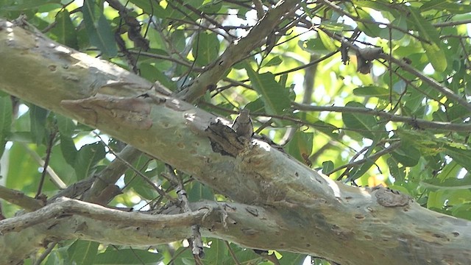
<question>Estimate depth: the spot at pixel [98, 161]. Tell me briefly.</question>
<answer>Roughly 3.29 m.</answer>
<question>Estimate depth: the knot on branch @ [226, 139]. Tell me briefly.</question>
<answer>Roughly 2.41 m.</answer>
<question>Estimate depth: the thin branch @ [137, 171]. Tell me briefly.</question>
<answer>Roughly 2.84 m.</answer>
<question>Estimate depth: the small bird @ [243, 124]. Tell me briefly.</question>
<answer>Roughly 2.36 m.</answer>
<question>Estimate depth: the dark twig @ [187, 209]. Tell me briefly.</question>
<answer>Roughly 2.31 m.</answer>
